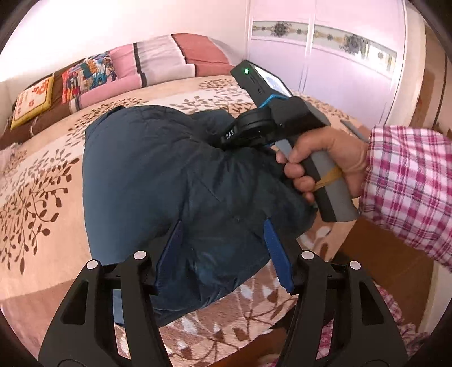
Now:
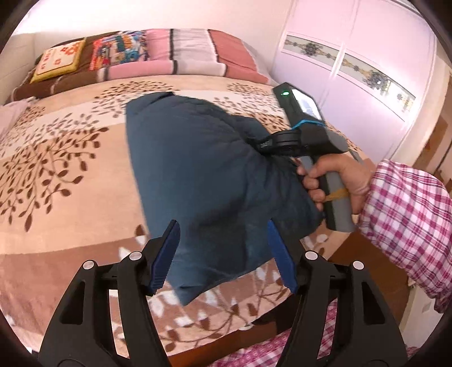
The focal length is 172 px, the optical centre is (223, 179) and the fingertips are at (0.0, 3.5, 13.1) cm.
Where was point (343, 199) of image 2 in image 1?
[338, 182]
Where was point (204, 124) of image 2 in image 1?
[145, 130]
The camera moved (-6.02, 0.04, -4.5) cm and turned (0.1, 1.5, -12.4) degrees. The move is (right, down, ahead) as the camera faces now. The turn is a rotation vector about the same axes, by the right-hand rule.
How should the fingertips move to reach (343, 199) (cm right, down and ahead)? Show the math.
Same point in image 1: (338, 182)
Lens distortion: too large to triangulate
Depth by eye ≈ 18.9 cm
Right of the camera ≈ 16.3 cm
Down from the camera ≈ 2.7 cm
From the fingertips = (right, down, depth) − fingertips = (16.3, 2.7, 18.9) − (0.0, 3.5, 13.1) = (16.3, -0.8, 5.8) cm
If I closed now, would that point be between the fingertips? no
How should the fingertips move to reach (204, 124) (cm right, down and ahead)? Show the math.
Same point in image 1: (145, 130)
Lens distortion: too large to triangulate
Depth by eye ≈ 21.9 cm
Right of the camera ≈ -2.5 cm
Down from the camera ≈ -7.3 cm
From the fingertips = (right, down, depth) − fingertips = (-2.5, -7.3, 21.9) − (0.0, 3.5, 13.1) = (-2.5, -10.8, 8.8) cm
If I closed now, would that point be between the fingertips? no
